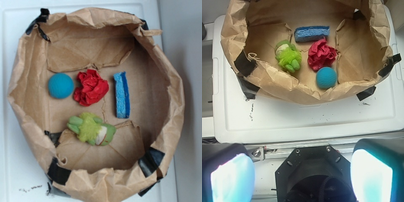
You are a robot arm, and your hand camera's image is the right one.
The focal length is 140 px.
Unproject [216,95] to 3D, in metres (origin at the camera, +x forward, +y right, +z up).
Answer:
(0.291, -0.190, 0.012)

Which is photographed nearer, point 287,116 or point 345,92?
point 345,92

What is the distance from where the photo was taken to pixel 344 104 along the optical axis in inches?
11.54

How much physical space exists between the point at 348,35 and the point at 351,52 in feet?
0.122

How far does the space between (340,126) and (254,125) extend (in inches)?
7.01

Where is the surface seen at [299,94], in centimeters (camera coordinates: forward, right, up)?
(18.1, -0.5, 0.9)

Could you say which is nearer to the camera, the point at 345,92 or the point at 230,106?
the point at 345,92

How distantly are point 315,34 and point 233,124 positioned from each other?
0.822 feet

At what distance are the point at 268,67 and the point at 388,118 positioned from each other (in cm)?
26.3

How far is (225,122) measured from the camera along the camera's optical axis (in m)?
0.285

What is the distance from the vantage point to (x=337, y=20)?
0.301 m

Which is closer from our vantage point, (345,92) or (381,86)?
(345,92)

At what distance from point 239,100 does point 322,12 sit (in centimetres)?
26.2

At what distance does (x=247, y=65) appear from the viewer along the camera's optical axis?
175mm

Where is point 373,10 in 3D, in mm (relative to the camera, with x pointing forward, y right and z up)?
(201, 107, 136)

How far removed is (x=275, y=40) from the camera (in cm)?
29.2

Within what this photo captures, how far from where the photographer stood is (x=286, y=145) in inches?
11.12

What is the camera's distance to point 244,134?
0.932 feet

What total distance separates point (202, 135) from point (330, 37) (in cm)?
35.5

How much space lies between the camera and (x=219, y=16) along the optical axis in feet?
1.016

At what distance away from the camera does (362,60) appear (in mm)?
295
